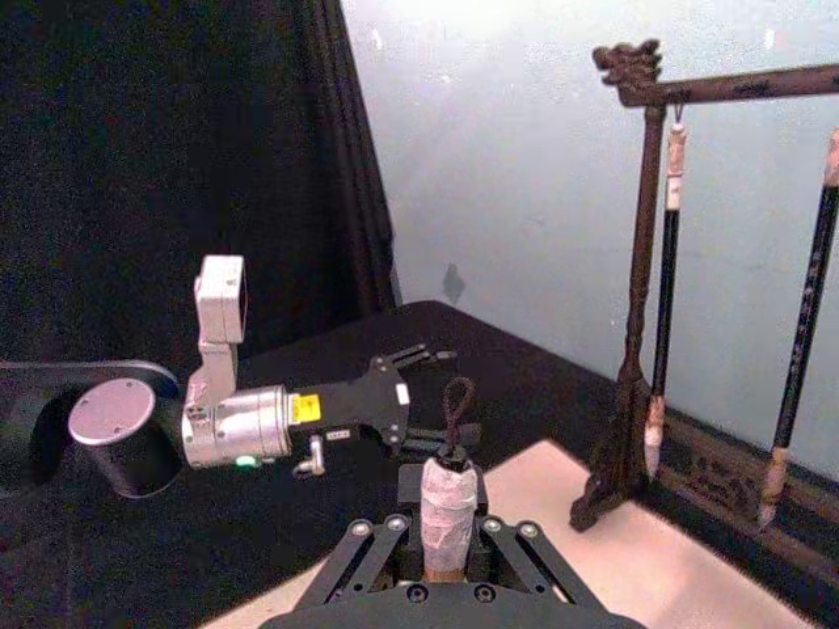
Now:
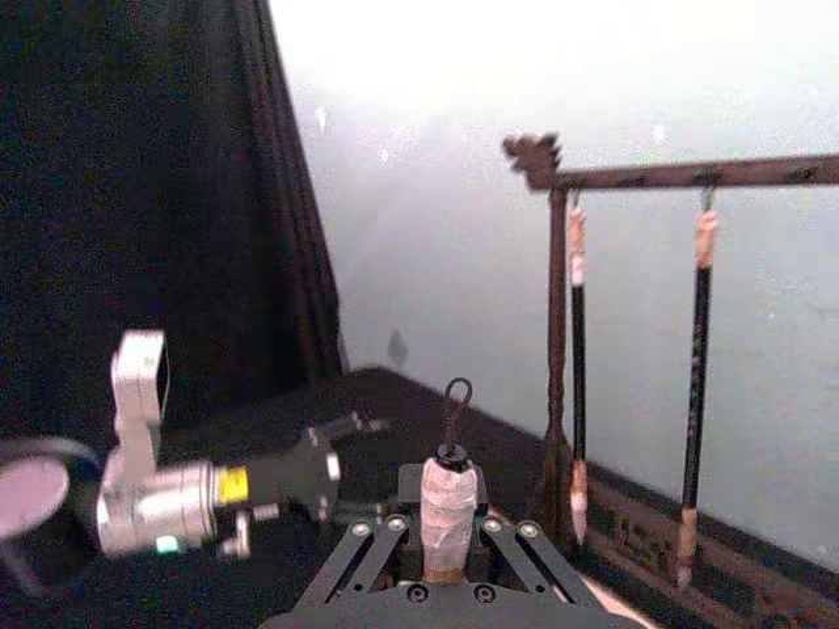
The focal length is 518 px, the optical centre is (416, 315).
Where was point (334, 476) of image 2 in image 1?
[404, 403]
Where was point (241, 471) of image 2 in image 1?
[313, 396]
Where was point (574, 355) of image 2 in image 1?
[661, 285]
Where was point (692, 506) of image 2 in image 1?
[785, 445]
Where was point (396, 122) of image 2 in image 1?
[460, 40]
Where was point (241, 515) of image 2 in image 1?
[315, 437]
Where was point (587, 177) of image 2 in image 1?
[695, 86]
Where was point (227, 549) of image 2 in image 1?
[302, 467]
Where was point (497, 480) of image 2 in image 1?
[560, 416]
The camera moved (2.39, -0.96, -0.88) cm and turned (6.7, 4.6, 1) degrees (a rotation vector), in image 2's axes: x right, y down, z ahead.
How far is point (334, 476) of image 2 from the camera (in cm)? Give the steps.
In image 1: (404, 403)
Lens distortion: small
With the camera's turn undone = (404, 403) rotated by (-6.7, -4.6, -1) degrees = (363, 468)
Parallax in x = 363 - 334 = 29 px
Pixels from centre = 363 - 416 = -53 px
Depth = (focal length · move right - pixels from centre · move ahead) / parallax = (518 · 2.39 - (-53) · (-0.88)) / 29 = (1238.02 - 46.64) / 29 = 1191.38 / 29 = 41.1 cm
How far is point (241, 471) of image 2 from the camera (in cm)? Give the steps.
In image 1: (313, 396)
Lens distortion: small
With the camera's turn undone = (313, 396) rotated by (-6.7, -4.6, -1) degrees = (268, 464)
Parallax in x = 268 - 241 = 27 px
Pixels from centre = 268 - 416 = -148 px
Depth = (focal length · move right - pixels from centre · move ahead) / parallax = (518 · 2.39 - (-148) · (-0.88)) / 27 = (1238.02 - 130.24) / 27 = 1107.78 / 27 = 41.0 cm
